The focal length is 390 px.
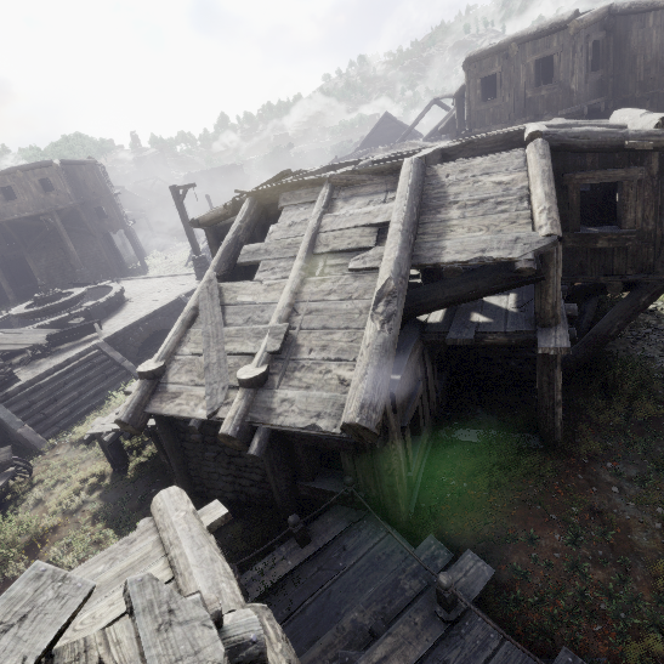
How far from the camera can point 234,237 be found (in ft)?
32.0

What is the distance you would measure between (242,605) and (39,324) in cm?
1796

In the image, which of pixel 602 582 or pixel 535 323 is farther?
pixel 535 323

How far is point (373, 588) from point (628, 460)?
528cm

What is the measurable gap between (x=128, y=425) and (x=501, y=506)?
698 cm

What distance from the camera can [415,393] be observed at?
24.3 feet

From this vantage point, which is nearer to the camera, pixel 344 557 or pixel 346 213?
pixel 344 557

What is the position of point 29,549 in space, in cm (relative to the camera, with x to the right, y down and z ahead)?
(-644, 462, 876)

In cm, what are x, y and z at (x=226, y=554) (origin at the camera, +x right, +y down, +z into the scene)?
(-194, 411, 747)

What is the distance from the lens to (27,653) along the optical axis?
200 centimetres

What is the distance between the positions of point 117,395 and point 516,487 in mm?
12414

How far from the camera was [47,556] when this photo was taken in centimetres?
846

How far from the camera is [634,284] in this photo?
26.8 ft

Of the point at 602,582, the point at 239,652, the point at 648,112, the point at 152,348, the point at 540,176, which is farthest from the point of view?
the point at 152,348

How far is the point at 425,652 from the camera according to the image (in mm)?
5042

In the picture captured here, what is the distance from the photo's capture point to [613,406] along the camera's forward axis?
8.27m

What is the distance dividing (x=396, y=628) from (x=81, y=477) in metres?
8.82

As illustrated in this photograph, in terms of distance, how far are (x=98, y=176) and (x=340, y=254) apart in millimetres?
31880

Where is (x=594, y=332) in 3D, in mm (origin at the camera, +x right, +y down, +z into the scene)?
(6040, -14, 8695)

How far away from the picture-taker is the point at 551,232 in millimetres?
6015

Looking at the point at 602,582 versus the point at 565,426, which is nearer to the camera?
the point at 602,582

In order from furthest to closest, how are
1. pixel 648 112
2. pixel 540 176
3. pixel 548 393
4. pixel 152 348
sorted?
1. pixel 152 348
2. pixel 648 112
3. pixel 548 393
4. pixel 540 176

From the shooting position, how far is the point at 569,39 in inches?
508
